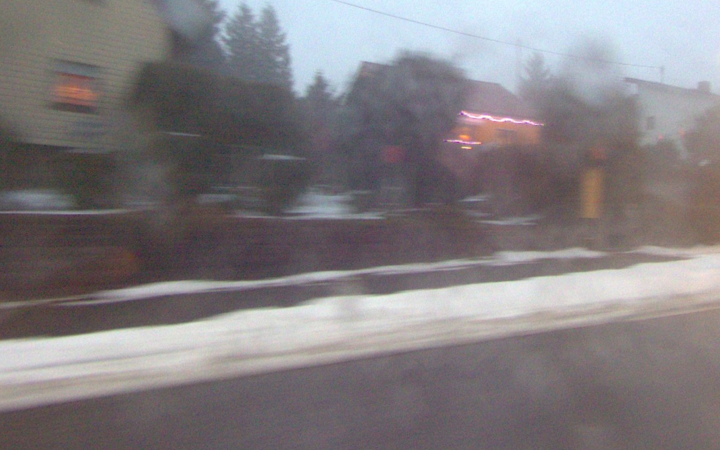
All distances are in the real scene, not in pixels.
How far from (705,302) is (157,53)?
1273cm

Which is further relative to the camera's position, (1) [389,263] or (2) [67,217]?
(1) [389,263]

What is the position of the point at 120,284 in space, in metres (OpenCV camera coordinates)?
(-2.98, 0.71, 6.99)

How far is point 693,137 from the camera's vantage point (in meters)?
27.8

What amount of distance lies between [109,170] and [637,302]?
23.9 feet

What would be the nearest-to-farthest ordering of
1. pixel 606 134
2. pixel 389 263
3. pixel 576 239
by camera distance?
1. pixel 389 263
2. pixel 606 134
3. pixel 576 239

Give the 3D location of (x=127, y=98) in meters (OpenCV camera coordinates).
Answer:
(-5.76, -3.05, 13.62)

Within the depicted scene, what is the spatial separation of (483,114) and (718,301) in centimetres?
2450

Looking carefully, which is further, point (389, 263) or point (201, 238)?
point (389, 263)

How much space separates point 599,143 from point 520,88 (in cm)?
263

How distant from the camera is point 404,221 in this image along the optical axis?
9598 mm

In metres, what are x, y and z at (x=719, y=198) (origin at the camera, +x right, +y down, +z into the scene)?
(11.40, -0.78, 15.92)

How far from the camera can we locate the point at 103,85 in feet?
48.2

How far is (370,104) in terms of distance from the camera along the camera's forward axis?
13394 mm

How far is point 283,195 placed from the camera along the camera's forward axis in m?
9.00

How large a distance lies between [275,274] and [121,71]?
980 centimetres

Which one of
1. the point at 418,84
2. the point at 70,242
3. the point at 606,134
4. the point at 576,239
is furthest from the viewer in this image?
the point at 418,84

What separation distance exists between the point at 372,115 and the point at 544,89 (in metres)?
4.21

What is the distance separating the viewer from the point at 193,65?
45.4 feet

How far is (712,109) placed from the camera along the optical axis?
26440 millimetres

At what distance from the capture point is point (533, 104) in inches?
498

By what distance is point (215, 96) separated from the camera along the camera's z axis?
1390 centimetres

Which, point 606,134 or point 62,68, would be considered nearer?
point 606,134
